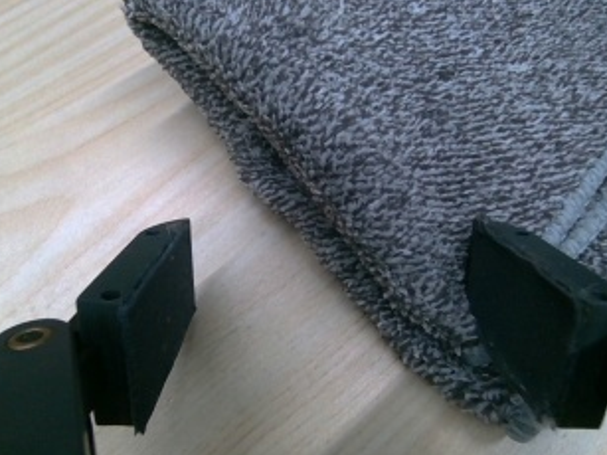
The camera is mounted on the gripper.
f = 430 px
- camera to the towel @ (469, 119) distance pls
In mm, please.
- Seen from the camera, the towel @ (469, 119) lies at a depth of 96 millimeters.
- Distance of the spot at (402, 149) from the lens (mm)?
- The camera sees the spot at (402, 149) at a depth of 90 millimeters.
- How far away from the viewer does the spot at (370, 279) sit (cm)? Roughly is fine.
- The range from the camera to the spot at (370, 279) is 9 centimeters.
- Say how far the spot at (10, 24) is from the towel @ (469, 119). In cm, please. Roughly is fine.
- A string stretched from the spot at (10, 24) to the towel @ (469, 119) would measure 15 centimeters.
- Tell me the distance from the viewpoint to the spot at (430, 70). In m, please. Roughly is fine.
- Relative to the camera, the spot at (430, 70) sits at a depth of 0.10 meters.
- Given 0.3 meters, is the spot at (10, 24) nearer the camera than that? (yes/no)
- yes
